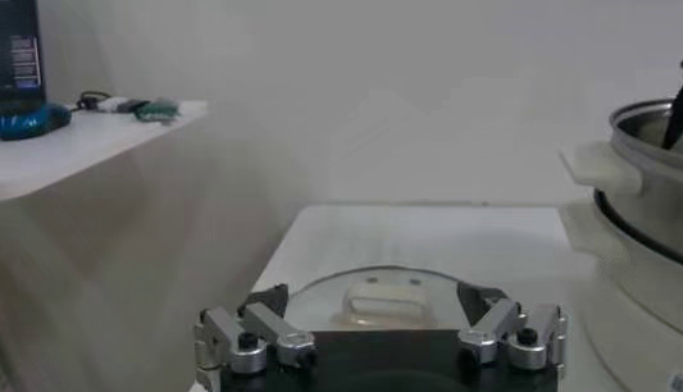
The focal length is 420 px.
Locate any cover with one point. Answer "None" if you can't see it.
(381, 300)
